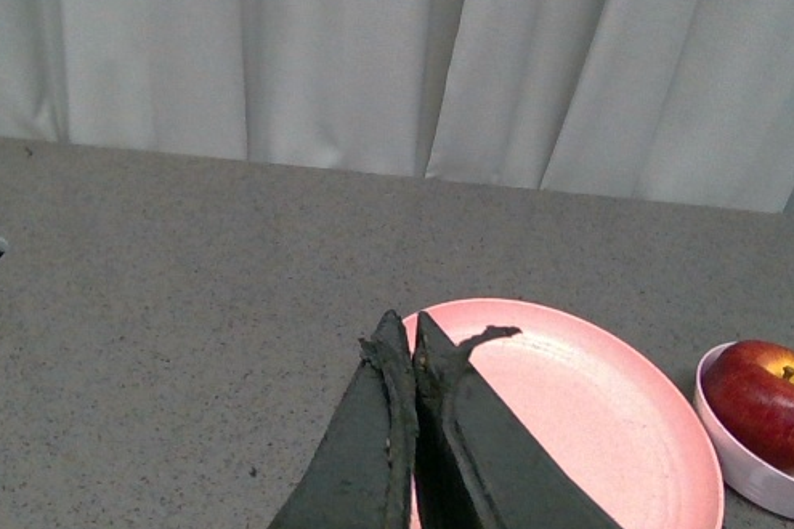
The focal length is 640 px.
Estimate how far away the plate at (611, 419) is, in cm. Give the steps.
Physical size ≈ 20.3 cm
Opposite edges: (489, 298), (719, 528)
Size in pixels = √((719 - 489)² + (528 - 298)²) = 325 px
Depth = focal length · physical size / size in pixels = 640 · 20.3 / 325 = 40.0 cm
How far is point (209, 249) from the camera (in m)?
0.59
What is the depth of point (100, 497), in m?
0.38
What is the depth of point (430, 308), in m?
0.48
